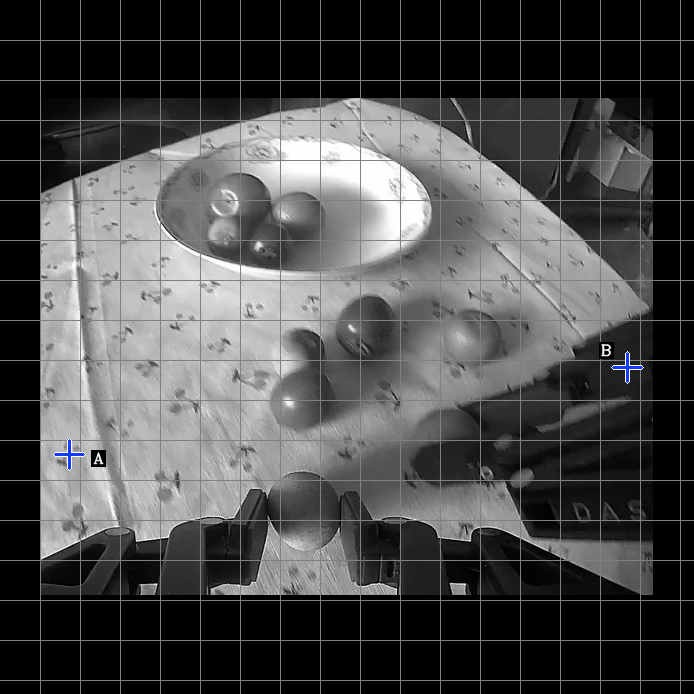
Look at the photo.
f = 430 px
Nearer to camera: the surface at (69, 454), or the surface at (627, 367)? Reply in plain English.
The surface at (69, 454) and the surface at (627, 367) differ in depth, and the closer of them is the surface at (627, 367).

